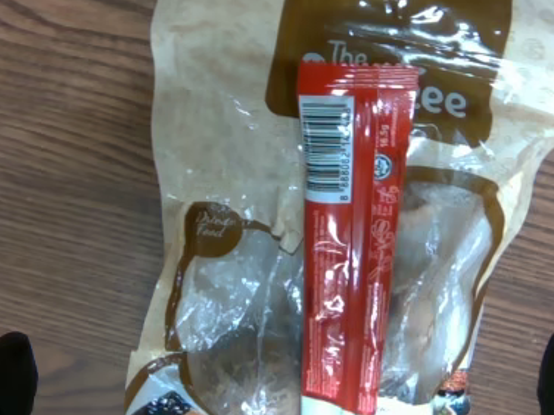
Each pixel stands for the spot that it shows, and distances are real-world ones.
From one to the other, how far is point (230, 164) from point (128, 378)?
101 mm

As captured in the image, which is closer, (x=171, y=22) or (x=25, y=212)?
(x=171, y=22)

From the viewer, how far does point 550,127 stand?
0.147 metres

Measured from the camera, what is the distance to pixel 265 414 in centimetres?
19.0

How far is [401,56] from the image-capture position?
0.145m

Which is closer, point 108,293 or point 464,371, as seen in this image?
point 464,371

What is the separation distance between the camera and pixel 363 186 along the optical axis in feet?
0.471

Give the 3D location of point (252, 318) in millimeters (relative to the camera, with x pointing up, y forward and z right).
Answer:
(-42, 184, -9)

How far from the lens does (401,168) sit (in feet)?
0.468

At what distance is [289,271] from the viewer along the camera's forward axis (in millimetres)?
172

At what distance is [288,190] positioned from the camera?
0.512ft

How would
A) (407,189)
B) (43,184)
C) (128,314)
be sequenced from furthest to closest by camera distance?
(128,314) > (43,184) > (407,189)

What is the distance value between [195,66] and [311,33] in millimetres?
39

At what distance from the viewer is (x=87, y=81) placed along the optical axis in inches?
7.01

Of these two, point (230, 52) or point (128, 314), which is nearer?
point (230, 52)

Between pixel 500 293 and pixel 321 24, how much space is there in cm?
13.0

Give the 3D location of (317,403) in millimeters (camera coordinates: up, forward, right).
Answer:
(-74, 184, 15)

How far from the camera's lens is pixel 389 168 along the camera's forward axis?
14.1cm

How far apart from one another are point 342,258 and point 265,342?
5.2cm

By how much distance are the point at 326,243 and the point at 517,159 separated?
66 mm

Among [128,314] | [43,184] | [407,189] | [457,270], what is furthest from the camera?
[128,314]

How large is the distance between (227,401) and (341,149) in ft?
0.372

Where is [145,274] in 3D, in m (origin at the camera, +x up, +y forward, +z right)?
(-0.029, 0.208, -0.057)
